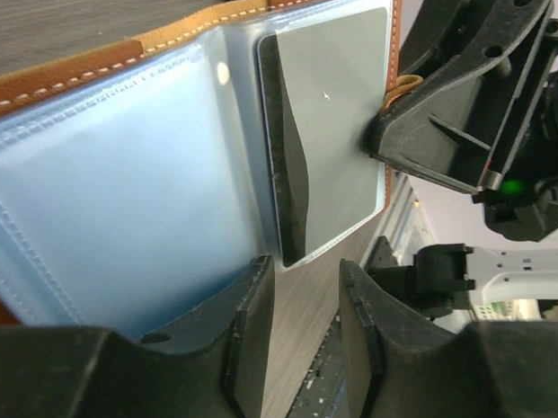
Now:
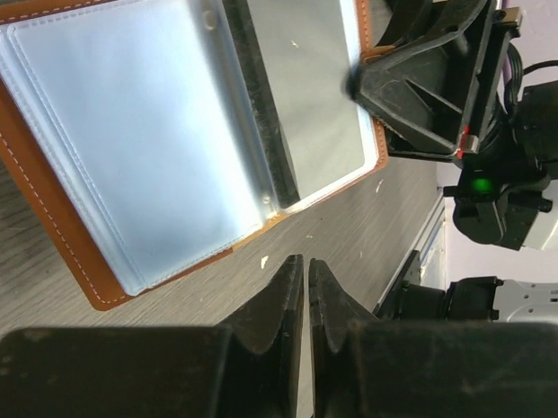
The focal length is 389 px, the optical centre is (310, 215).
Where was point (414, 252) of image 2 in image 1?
[381, 238]
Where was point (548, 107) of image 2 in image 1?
moved
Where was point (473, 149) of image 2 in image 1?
moved
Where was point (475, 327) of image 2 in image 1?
on the gripper
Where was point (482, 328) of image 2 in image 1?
on the gripper
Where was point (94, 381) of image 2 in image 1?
on the gripper
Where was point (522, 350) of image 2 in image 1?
on the gripper
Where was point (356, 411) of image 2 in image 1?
on the gripper
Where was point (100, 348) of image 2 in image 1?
on the gripper
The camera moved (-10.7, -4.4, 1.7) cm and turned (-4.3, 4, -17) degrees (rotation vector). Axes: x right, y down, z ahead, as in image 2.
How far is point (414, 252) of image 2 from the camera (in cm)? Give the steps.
In image 1: (381, 238)
Lens distortion: small
Without the rotation = (381, 238) rotated by (4.3, -4, 17) degrees = (348, 225)
Disparity in x = 348 - 414 = -66 px
Pixels from centre = 348 - 310 = 38 px
Depth = (focal length × move right - pixels from centre × move ahead) / disparity = (389 × (-10.7) - 38 × 1.7) / (-66) = (-4162.3 - 64.6) / (-66) = -4226.9 / (-66) = 64.0 cm
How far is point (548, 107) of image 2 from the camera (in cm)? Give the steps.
In image 1: it moved, so can't triangulate
Estimated depth ≈ 26.6 cm
